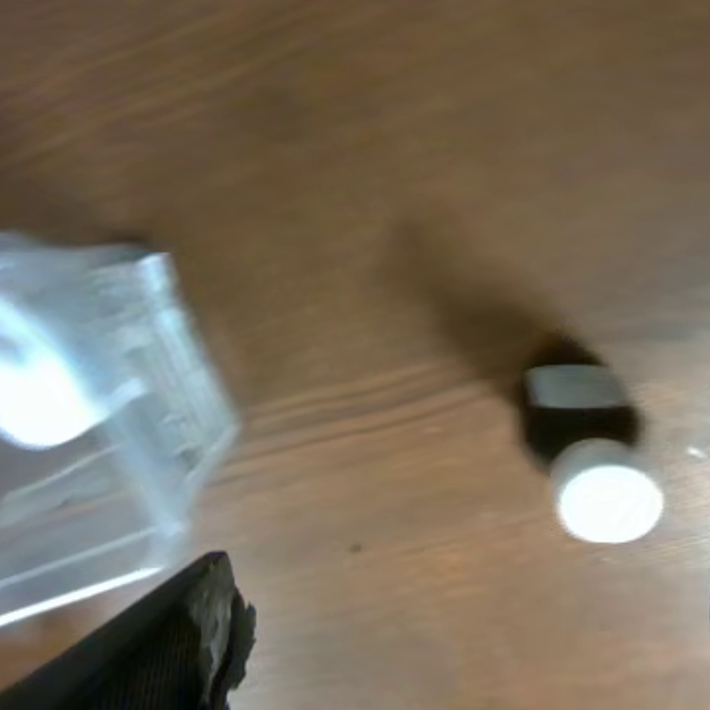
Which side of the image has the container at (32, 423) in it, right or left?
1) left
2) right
1
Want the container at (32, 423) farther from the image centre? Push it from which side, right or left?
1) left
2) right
2
